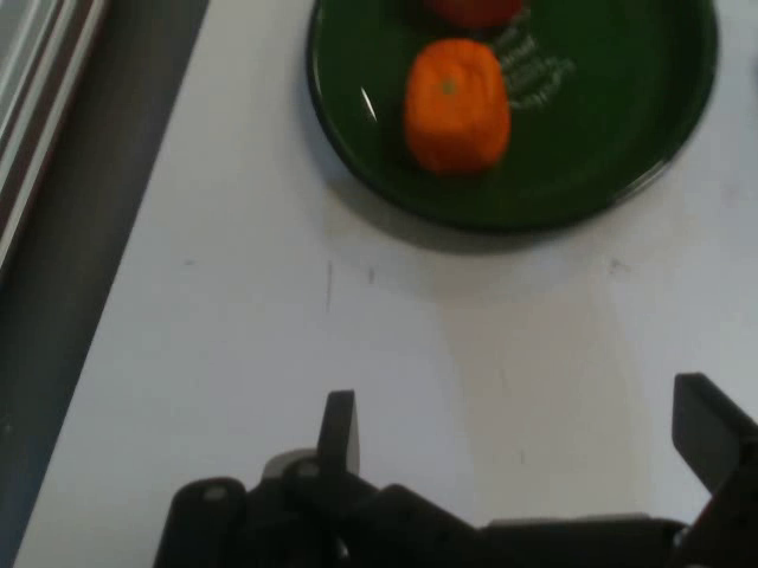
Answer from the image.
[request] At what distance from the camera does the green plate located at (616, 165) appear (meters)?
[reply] 0.385 meters
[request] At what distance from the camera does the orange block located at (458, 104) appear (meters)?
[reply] 0.373 meters
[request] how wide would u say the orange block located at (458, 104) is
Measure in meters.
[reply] 0.057 meters
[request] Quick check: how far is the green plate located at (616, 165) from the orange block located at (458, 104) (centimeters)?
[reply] 9.1 centimeters
